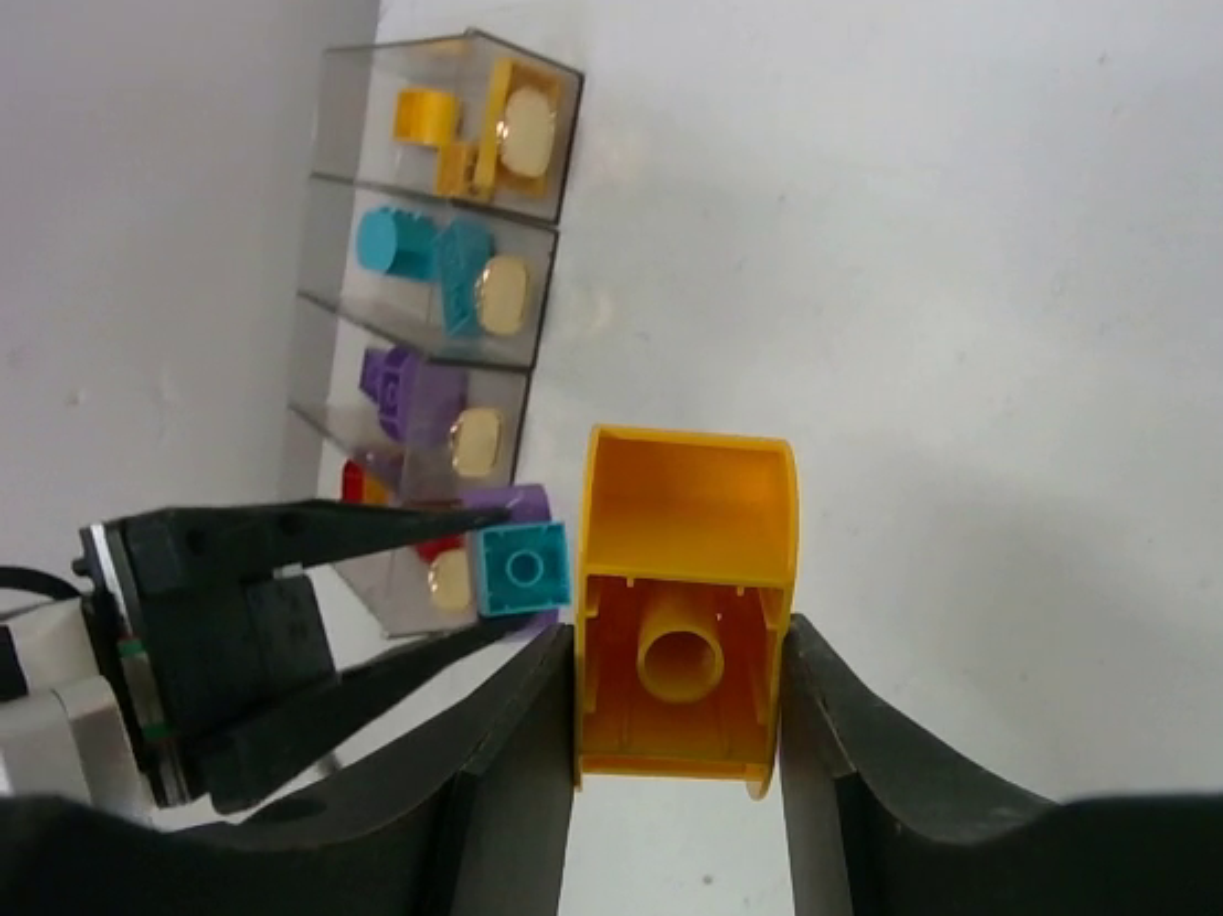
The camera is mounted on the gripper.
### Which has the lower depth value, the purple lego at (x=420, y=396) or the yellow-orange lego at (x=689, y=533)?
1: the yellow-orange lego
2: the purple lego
1

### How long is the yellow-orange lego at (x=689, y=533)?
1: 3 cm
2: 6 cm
2

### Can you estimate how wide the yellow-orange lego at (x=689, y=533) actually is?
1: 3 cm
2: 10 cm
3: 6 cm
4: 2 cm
1

